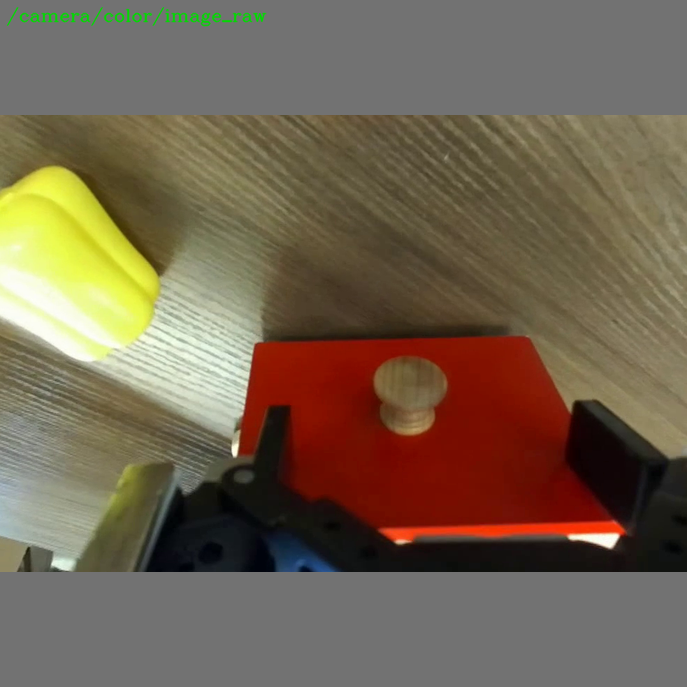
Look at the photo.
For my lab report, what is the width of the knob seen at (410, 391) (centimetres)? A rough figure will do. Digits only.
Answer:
2
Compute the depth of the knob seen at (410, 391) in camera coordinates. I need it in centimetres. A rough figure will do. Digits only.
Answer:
17
